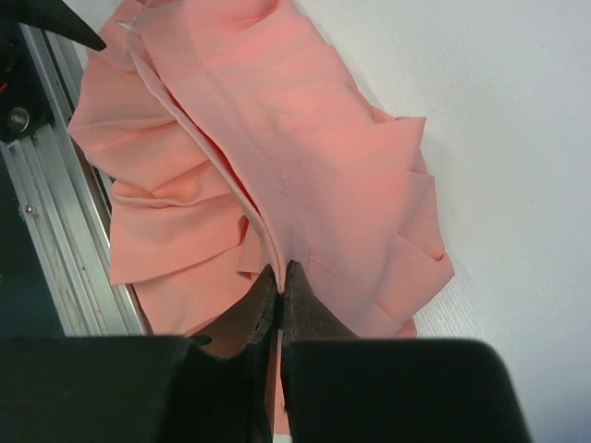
<question>Estimate, in the real 3D scene, the distance from the spot at pixel x=509, y=79 to the spot at pixel x=461, y=221. Measure in centimeters. No need to be exact. Use a full sentence.</question>
<answer>As the crow flies, the spot at pixel x=509, y=79 to the spot at pixel x=461, y=221 is 13 cm.</answer>
<question>Give me the range from the camera to the spot at pixel x=136, y=224. Measure in centimeters. No need to be exact. Use a full sentence.</question>
<answer>The spot at pixel x=136, y=224 is at a depth of 37 cm.</answer>
<question>I want to know how far the spot at pixel x=561, y=288 is from the spot at pixel x=477, y=50. Measure in centimeters. No need to be exact. Use a full sentence.</question>
<answer>The distance of the spot at pixel x=561, y=288 from the spot at pixel x=477, y=50 is about 22 cm.</answer>
<question>Estimate, in the real 3D scene, the distance from the spot at pixel x=464, y=277 to the spot at pixel x=178, y=45. Measure in centimeters. No need to be exact. Use a full sentence.</question>
<answer>The Euclidean distance from the spot at pixel x=464, y=277 to the spot at pixel x=178, y=45 measures 32 cm.</answer>
<question>Let me know the depth of the spot at pixel x=464, y=277. Measure in centimeters. No need to be exact. Use a full sentence.</question>
<answer>From where the picture was taken, the spot at pixel x=464, y=277 is about 31 cm away.</answer>
<question>In this picture, how far from the camera is the spot at pixel x=178, y=45 in centimeters? No need to be exact. Use a full sentence.</question>
<answer>Along the camera's viewing axis, the spot at pixel x=178, y=45 is 32 cm out.</answer>
<question>In this picture, how far from the camera is the spot at pixel x=561, y=288 in centimeters? No need to be exact. Use a full sentence.</question>
<answer>Seen from the camera, the spot at pixel x=561, y=288 lies at a depth of 30 cm.</answer>
